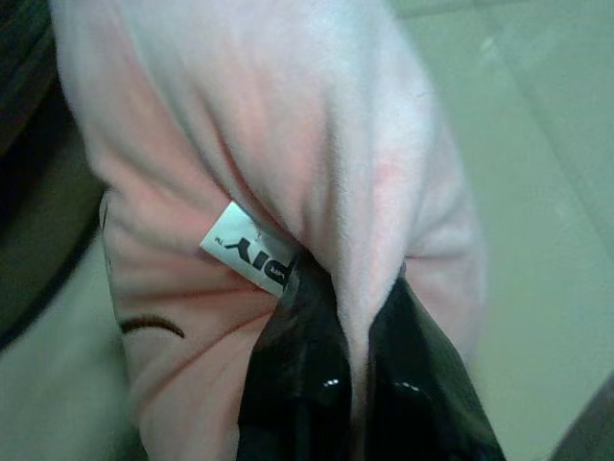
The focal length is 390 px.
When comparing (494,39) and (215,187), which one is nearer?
(215,187)

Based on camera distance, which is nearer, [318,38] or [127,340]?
[318,38]

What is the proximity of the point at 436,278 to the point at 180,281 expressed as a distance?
0.235ft

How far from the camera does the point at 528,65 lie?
1.933ft

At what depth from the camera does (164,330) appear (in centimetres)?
11.3

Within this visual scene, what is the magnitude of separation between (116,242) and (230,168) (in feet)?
0.16

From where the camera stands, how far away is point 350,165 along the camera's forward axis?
73 mm

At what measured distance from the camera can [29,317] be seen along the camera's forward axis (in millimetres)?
329

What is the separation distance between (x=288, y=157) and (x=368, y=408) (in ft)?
0.16

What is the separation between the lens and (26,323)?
32.8 cm

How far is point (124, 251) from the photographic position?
0.393ft

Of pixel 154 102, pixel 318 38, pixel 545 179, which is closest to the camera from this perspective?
pixel 318 38

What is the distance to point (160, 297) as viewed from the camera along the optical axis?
0.12 meters

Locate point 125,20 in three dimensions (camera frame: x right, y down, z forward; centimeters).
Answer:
(-4.8, -5.5, 10.4)

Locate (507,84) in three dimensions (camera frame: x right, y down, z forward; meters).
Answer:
(0.290, -0.211, 0.569)

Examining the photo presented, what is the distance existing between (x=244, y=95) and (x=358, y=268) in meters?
0.05

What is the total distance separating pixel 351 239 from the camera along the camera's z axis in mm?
70

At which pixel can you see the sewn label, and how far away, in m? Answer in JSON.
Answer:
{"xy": [247, 252], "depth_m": 0.107}
